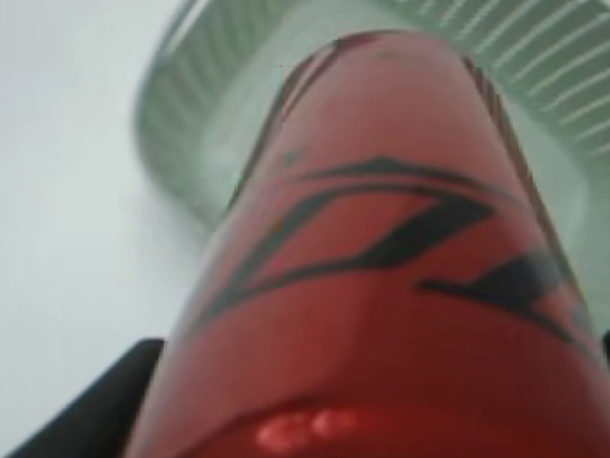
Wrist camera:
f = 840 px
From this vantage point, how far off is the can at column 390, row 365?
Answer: 75 mm.
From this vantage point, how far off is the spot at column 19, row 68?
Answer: 366 mm.
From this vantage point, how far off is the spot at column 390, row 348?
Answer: 77 mm.
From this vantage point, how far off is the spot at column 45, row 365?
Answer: 361 mm.
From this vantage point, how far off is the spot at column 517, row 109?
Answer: 385 mm.
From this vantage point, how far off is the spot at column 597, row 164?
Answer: 380 mm.
